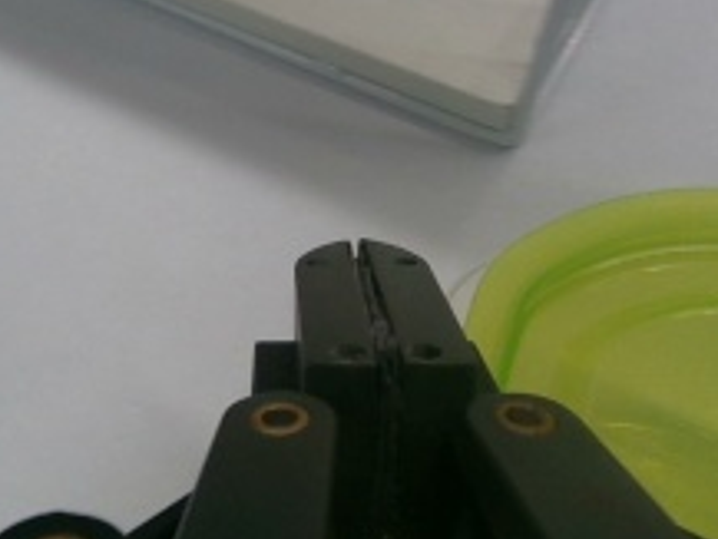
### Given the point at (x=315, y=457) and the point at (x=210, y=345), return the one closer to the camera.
the point at (x=315, y=457)

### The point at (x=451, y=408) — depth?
0.080 meters

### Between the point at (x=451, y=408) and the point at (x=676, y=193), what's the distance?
0.139 meters

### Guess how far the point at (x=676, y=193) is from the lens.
0.193 meters

